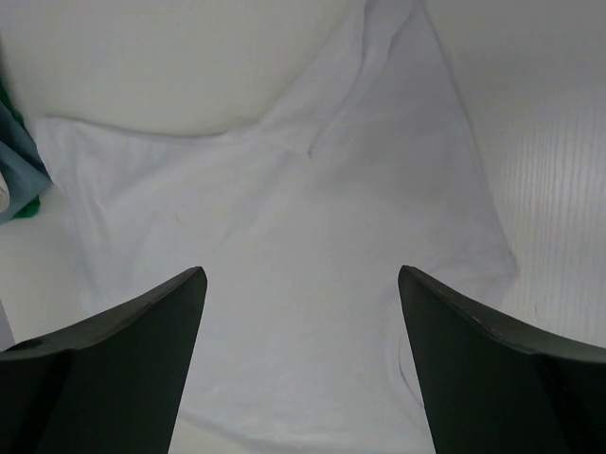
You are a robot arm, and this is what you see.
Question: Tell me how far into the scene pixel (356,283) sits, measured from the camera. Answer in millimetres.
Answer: roughly 353 millimetres

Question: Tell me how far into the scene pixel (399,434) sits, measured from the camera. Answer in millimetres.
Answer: roughly 380 millimetres

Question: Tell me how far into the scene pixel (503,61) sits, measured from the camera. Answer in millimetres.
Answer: roughly 255 millimetres

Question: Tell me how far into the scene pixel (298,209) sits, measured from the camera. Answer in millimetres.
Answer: roughly 357 millimetres

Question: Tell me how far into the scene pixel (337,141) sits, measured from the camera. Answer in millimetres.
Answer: roughly 322 millimetres

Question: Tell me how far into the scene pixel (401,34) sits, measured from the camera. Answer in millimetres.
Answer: roughly 278 millimetres

